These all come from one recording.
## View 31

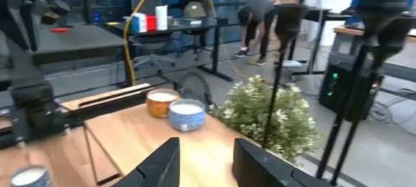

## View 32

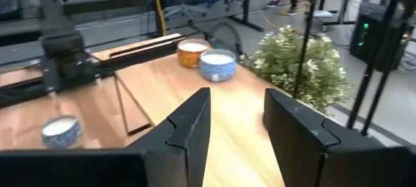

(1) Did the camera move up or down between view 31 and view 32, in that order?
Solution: Down
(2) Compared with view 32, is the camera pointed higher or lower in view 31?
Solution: Higher
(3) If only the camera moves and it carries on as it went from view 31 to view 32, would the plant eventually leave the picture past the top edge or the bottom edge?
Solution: The top edge
